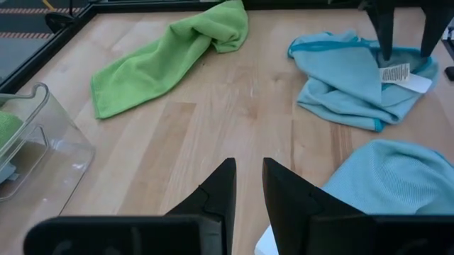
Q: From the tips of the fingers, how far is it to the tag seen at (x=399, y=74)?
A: That's about 29.2 centimeters.
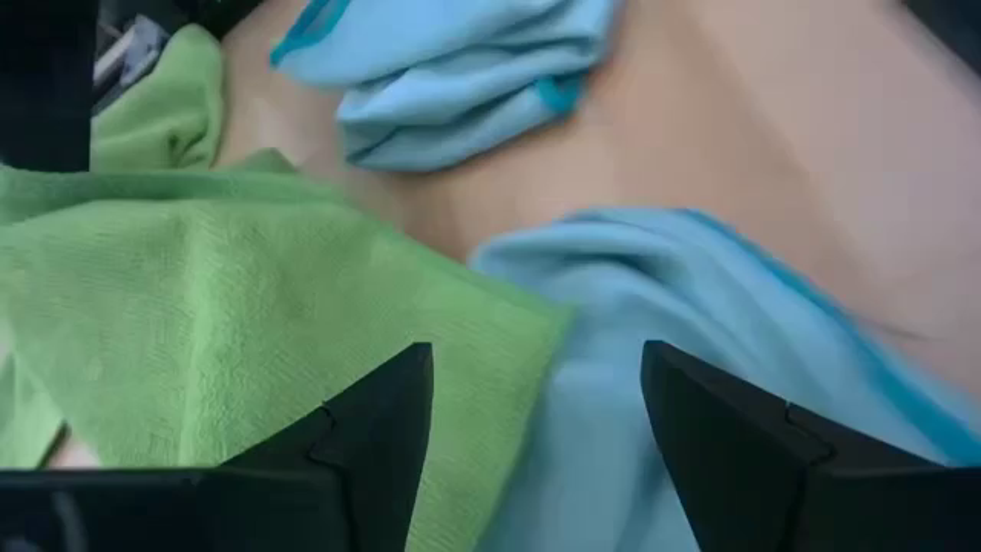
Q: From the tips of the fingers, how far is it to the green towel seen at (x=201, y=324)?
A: That's about 10.0 centimeters.
